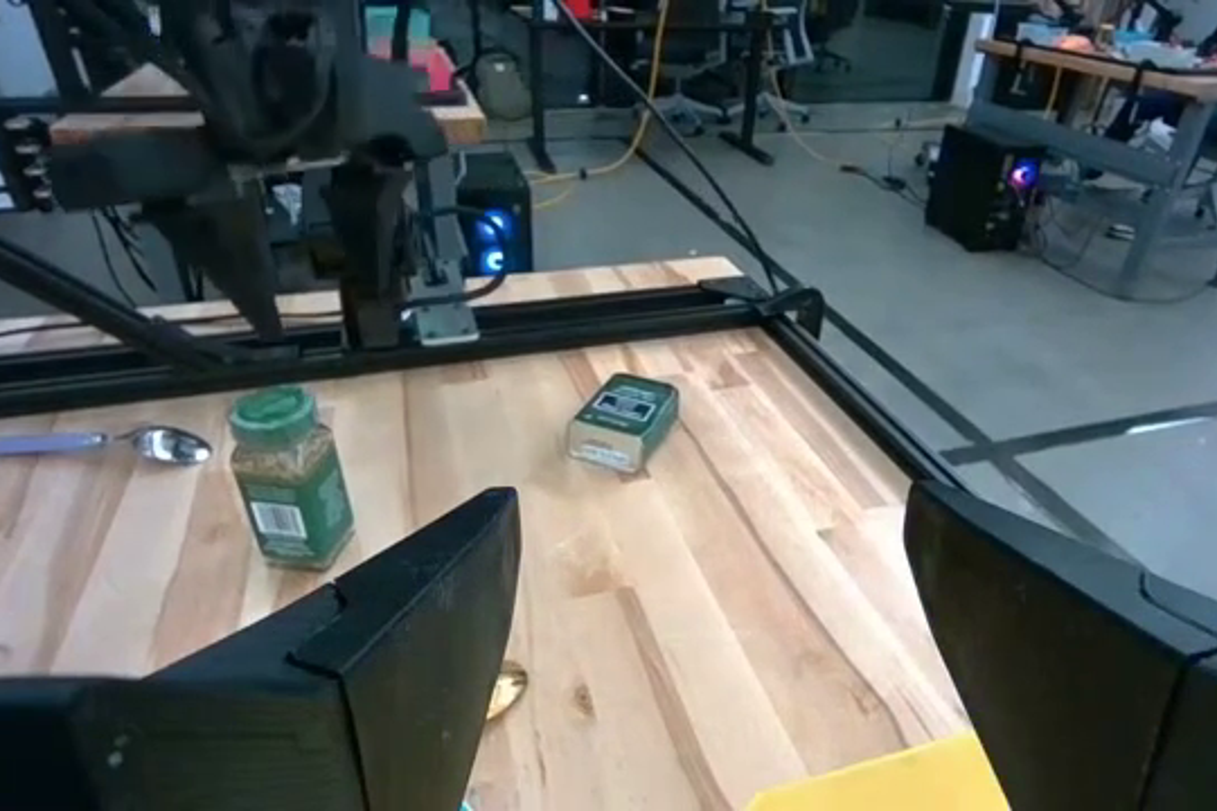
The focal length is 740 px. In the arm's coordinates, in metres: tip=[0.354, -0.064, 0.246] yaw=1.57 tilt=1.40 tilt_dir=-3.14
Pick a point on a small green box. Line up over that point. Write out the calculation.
Small green box: at (623, 424)
Where the gripper would land: below the picture
Gap right in the picture ≈ -0.040 m
Gap up in the picture ≈ 0.368 m
Picture right, in the arm's axes = (cos(yaw), sin(yaw)) = (cos(1.57), sin(1.57)) = (0.001, 1.000)
Picture up, in the arm's axes = (-sin(yaw), cos(yaw)) = (-1.000, 0.001)
Move = gap right * picture right + gap up * picture up = -0.040 * (0.001, 1.000) + 0.368 * (-1.000, 0.001) = (-0.368, -0.040) m
Target = tip + move = (0.354, -0.064) + (-0.368, -0.040) = (-0.014, -0.104) m
Distance to move = sqrt((-0.368)^2 + (-0.040)^2) = 0.370 m
Lined up before moving (within 0.02 m)? 0.370 >= 0.02, so no
